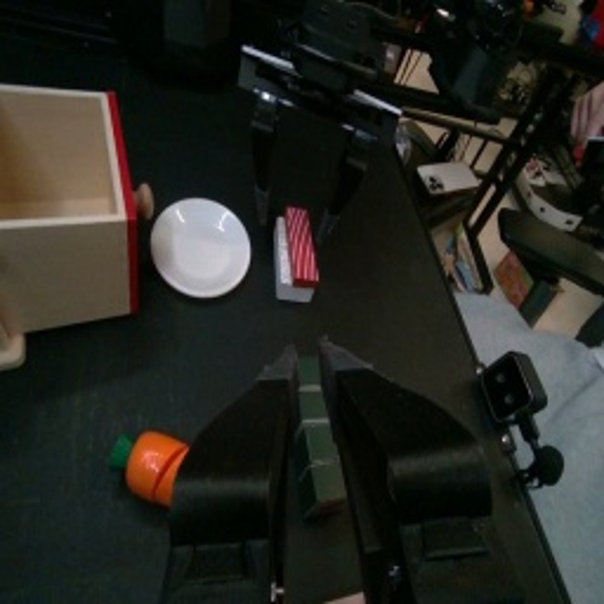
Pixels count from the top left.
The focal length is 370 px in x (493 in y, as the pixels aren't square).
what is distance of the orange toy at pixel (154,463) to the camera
roughly 26.4 cm
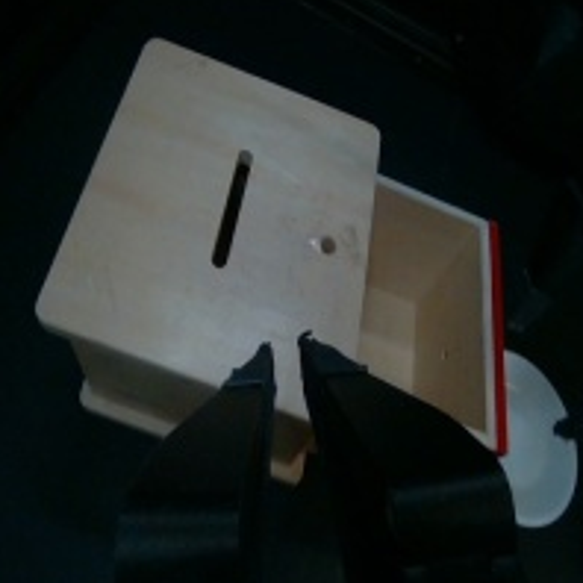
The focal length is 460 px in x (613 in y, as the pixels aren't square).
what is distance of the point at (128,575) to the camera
roughly 6.8 cm
